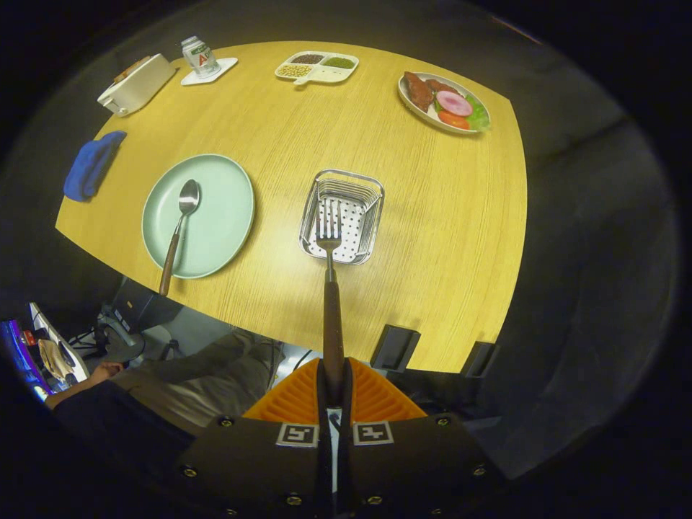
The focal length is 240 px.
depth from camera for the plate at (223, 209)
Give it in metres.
Roughly 0.317m from the viewpoint.
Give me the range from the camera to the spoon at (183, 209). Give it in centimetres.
Looks like 30.2cm.
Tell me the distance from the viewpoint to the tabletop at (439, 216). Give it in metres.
Estimated at 0.335m.
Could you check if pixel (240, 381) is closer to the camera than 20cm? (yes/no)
no
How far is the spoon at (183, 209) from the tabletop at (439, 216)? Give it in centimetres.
roughly 39.8cm
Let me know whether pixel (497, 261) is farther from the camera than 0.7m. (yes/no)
no
